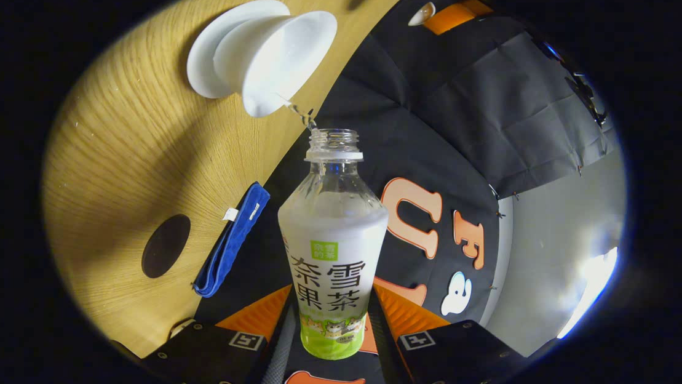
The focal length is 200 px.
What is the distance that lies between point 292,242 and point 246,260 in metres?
0.496

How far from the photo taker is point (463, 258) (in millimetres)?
781

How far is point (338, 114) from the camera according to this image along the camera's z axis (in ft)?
2.543

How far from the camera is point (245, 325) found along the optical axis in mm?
70

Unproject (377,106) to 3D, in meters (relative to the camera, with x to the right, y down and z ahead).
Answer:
(0.173, -0.450, 0.831)

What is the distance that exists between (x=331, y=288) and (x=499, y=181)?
1.543 meters

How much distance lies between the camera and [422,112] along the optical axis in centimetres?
85.4

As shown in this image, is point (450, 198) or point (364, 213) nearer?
point (364, 213)

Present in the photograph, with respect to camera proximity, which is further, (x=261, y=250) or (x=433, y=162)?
(x=433, y=162)

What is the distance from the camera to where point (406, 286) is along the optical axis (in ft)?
1.947

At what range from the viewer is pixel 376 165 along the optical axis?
749 millimetres

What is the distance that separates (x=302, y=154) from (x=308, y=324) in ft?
2.053

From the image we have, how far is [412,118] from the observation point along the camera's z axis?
893 mm

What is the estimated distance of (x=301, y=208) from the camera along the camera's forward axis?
0.086 m

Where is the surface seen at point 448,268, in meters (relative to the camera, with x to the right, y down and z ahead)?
(0.478, 0.372, 0.710)

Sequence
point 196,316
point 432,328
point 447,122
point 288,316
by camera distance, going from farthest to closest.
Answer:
point 447,122, point 196,316, point 288,316, point 432,328

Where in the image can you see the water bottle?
(333, 263)

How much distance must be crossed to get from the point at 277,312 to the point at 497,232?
5.000 ft
